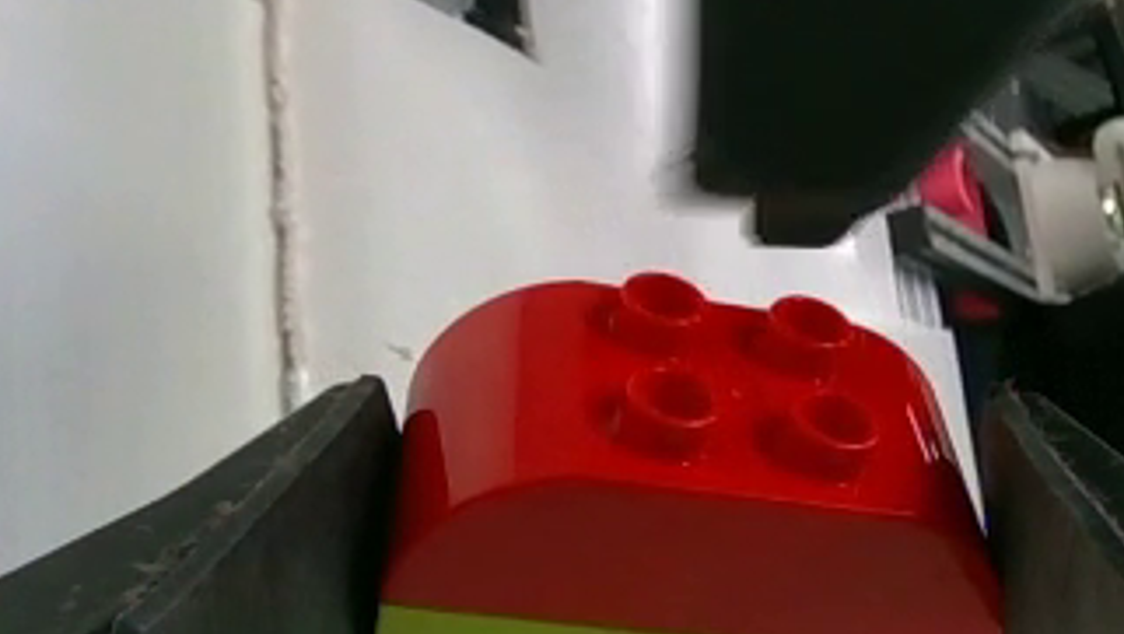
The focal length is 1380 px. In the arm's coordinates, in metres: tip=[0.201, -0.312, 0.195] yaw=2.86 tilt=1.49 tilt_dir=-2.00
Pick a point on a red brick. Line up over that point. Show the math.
Red brick: at (688, 478)
Where the gripper would land: (690, 420)
Error right in the picture ≈ -0.015 m
Error up in the picture ≈ -0.013 m
Picture right, in the arm's axes = (cos(yaw), sin(yaw)) = (cos(2.86), sin(2.86)) = (-0.961, 0.278)
Picture up, in the arm's axes = (-sin(yaw), cos(yaw)) = (-0.278, -0.961)
Move = error right * picture right + error up * picture up = -0.015 * (-0.961, 0.278) + (-0.013) * (-0.278, -0.961) = (0.018, 0.008) m
Target = tip + move = (0.201, -0.312) + (0.018, 0.008) = (0.219, -0.304) m
Distance to move = sqrt(0.018^2 + 0.008^2) = 0.01970 m
Lined up before the move (within 0.02 m)? 0.01970 < 0.02, so yes
